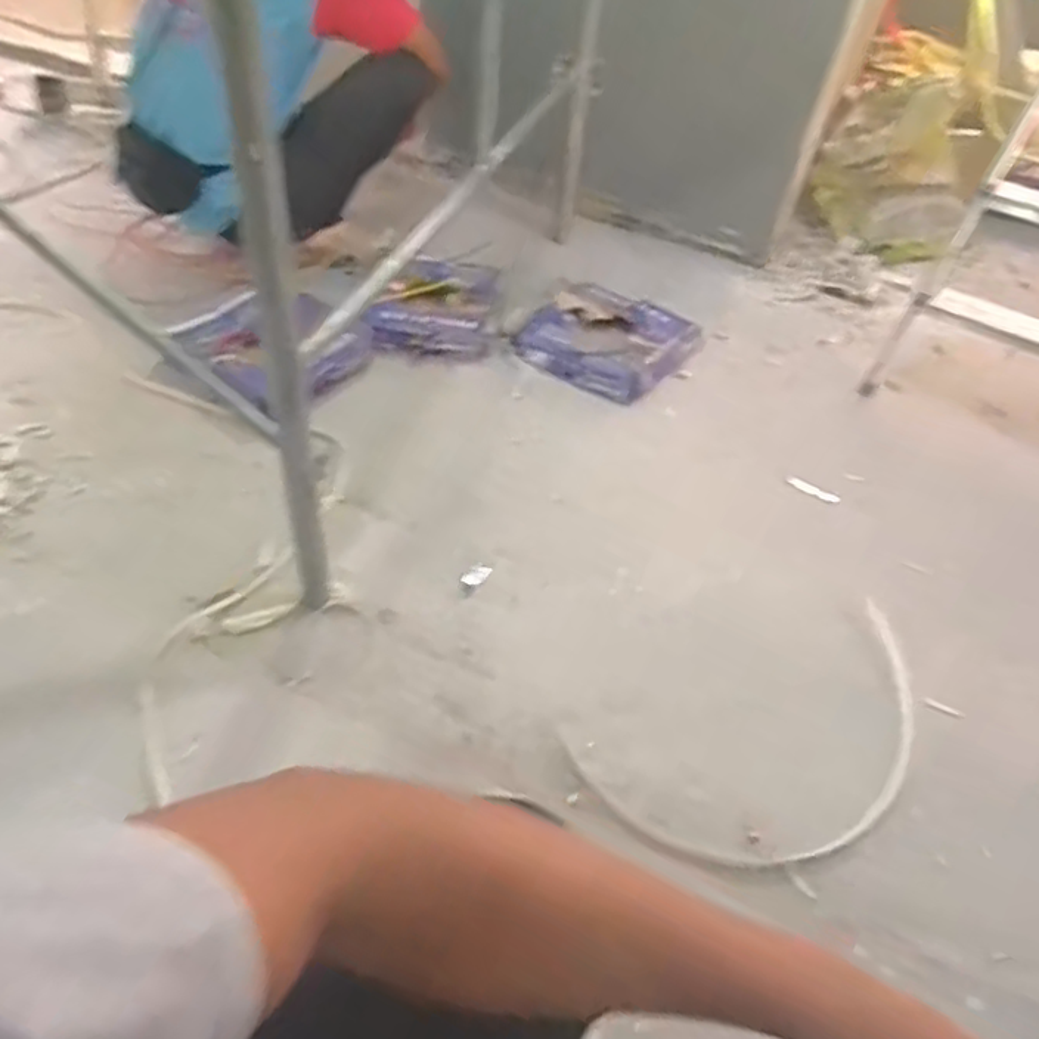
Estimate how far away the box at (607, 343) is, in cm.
162.7
